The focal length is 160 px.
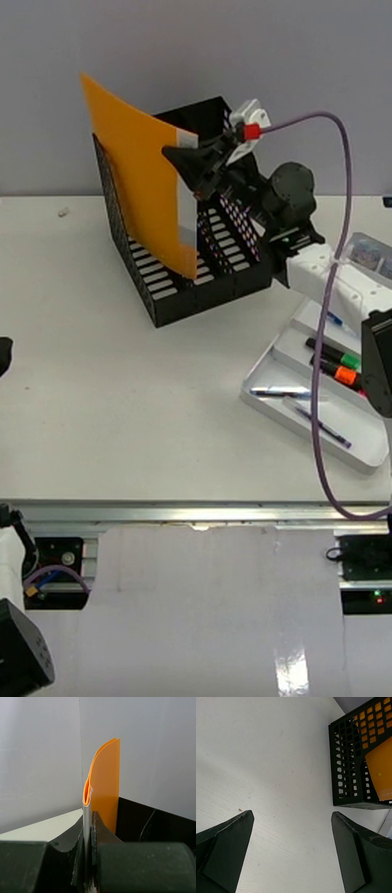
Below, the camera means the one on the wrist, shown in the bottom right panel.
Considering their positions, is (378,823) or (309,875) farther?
(378,823)

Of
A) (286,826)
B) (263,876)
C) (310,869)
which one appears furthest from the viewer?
(310,869)

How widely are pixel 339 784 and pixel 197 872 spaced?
0.439 m

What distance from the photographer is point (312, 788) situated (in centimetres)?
41.2

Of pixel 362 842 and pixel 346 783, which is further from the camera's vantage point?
pixel 346 783

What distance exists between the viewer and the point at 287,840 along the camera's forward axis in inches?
13.28

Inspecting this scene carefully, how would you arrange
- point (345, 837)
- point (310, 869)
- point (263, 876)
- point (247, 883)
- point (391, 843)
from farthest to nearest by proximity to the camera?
point (310, 869) > point (263, 876) > point (247, 883) > point (345, 837) > point (391, 843)

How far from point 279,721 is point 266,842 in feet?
0.884

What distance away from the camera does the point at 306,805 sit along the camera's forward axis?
1.273ft

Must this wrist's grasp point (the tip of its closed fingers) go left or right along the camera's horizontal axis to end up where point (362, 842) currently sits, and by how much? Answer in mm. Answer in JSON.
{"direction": "right", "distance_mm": 36}

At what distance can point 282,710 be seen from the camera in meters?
0.387

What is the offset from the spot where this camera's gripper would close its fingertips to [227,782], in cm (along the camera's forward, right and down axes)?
(13.0, -11.3, -4.0)

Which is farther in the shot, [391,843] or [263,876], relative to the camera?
[263,876]

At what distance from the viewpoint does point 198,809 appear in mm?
246

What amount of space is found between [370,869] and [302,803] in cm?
31.3

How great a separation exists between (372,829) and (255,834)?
45.8 centimetres

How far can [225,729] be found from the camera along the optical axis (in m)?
0.292

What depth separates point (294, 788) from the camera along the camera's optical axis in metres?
0.374

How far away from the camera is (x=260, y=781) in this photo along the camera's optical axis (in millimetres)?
320

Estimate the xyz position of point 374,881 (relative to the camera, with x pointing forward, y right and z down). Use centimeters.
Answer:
(6.8, 3.5, 3.8)

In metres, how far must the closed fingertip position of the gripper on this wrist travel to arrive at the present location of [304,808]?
0.237

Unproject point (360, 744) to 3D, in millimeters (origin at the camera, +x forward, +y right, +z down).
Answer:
(425, 178, -135)

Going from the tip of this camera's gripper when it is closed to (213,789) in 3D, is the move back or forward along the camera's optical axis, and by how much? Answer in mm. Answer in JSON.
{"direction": "forward", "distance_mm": 115}

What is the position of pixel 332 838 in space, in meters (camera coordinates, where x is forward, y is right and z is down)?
(0.429, 0.103, 0.116)

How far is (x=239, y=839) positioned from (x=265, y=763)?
0.239m

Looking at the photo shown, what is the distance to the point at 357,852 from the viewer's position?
83mm

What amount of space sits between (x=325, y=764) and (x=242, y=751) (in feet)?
0.796
